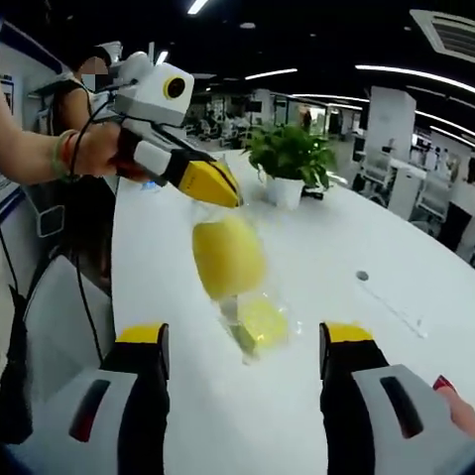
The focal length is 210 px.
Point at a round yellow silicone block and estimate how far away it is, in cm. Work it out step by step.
Position in the image: (229, 257)
Opposite edges: (219, 221), (240, 293)
Size in the image = sqrt((240 - 219)^2 + (293 - 221)^2) = 75 px
Physical size ≈ 6.5 cm
Distance = focal length * physical size / size in the image = 210 * 6.5 / 75 = 18.2 cm
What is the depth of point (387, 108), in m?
3.546
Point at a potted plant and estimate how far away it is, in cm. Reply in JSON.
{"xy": [296, 158], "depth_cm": 68.1}
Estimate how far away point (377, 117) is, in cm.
386.0
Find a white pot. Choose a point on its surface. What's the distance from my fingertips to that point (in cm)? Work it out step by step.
Where the fingertips would meet: pixel (261, 319), depth ≈ 12.8 cm
White pot: pixel (285, 191), depth ≈ 77.4 cm
Forward = object depth - fingertip depth = 77.4 - 12.8 = 64.6 cm
Right of the fingertips ≈ 14.6 cm
Down from the fingertips ≈ -21.5 cm
Straight-line distance = sqrt(forward^2 + right^2 + down^2) = sqrt(64.6^2 + 14.6^2 + (-21.5)^2) = 69.6 cm
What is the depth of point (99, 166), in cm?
19.1
